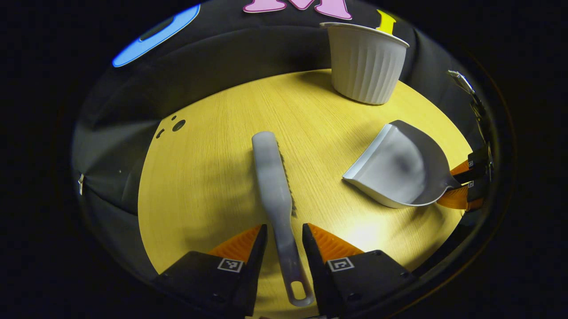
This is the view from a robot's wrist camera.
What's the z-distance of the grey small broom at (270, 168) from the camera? About 0.146 m from the camera.
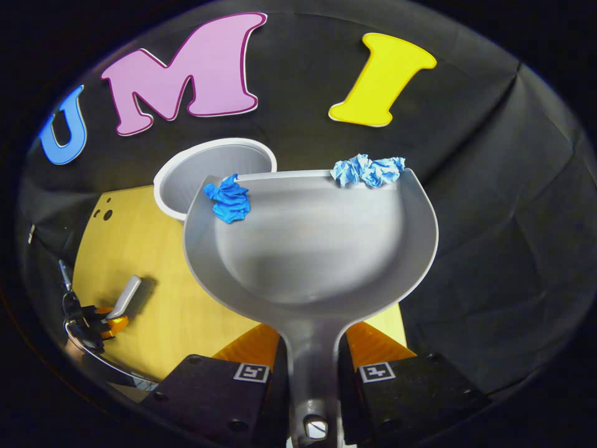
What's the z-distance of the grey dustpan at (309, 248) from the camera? About 0.167 m from the camera.
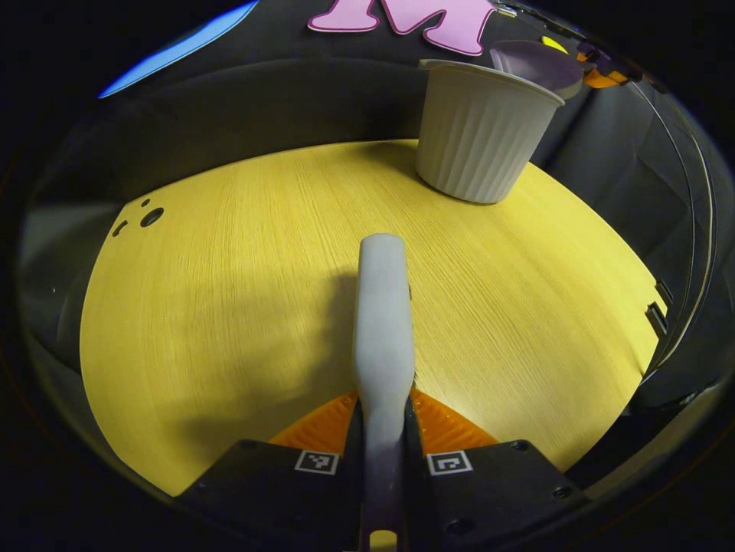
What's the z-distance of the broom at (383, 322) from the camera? About 0.125 m from the camera.
